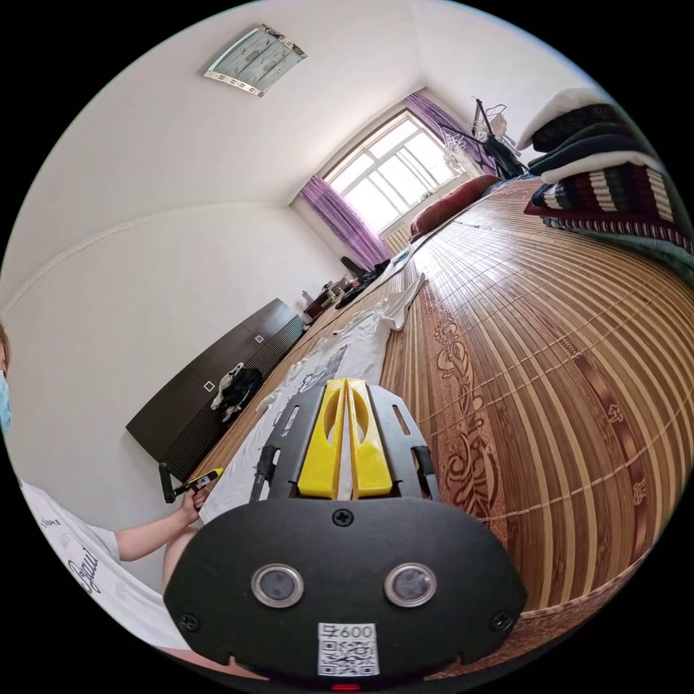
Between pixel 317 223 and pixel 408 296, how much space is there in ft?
15.70

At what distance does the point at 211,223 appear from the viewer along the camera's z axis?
2293 mm

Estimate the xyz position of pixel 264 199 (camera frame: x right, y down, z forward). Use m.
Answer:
(-1.738, -3.216, 3.245)

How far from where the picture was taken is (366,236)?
154.96 inches

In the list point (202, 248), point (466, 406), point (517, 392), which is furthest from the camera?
point (202, 248)

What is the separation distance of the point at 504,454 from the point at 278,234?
423.4cm

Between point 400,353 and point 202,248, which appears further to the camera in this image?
point 202,248

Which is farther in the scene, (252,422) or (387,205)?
(387,205)

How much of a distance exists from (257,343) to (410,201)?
407.4cm

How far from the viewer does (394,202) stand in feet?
11.57

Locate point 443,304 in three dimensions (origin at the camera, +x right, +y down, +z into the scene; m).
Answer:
(0.160, -0.086, 0.313)

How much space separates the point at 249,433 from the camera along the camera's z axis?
695 mm

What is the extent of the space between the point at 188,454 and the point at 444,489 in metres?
1.75

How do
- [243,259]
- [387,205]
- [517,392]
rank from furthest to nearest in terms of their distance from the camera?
[387,205]
[243,259]
[517,392]

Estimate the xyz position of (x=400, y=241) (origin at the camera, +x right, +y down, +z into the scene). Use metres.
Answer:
(1.134, -2.482, 3.902)

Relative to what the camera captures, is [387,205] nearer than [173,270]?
No

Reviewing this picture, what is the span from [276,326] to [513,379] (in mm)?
2516

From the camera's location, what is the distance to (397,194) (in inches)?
133.16

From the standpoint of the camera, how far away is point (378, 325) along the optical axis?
50.0cm

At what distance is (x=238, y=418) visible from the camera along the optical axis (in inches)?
46.10

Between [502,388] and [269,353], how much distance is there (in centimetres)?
222.4

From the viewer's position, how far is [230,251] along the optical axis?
2416 mm

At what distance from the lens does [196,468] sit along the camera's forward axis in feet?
3.36
